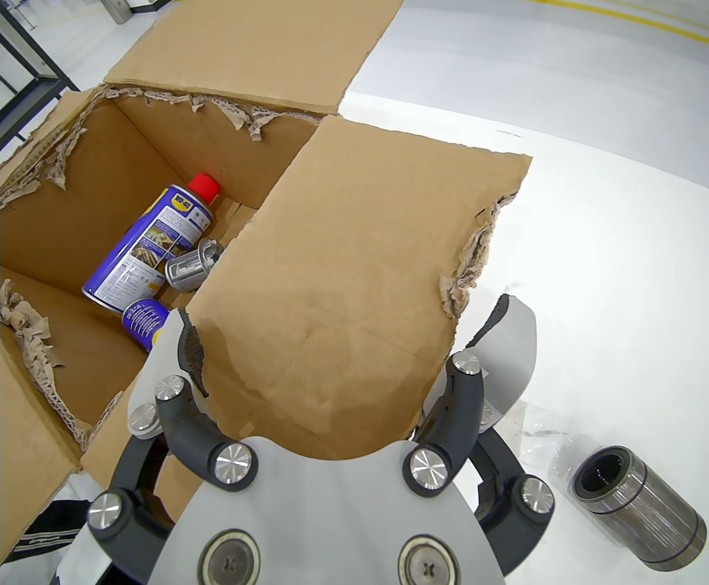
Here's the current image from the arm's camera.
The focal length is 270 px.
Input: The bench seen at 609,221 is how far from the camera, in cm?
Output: 26.1 cm
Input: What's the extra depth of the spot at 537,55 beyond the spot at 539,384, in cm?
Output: 105.9 cm
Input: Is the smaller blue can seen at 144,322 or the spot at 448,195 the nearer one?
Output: the spot at 448,195
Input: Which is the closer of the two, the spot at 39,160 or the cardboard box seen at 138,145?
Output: the spot at 39,160
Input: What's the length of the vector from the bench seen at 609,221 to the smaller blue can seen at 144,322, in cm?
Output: 51.4 cm
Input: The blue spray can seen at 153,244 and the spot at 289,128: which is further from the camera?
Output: the blue spray can seen at 153,244
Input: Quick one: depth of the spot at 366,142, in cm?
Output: 15.3 cm
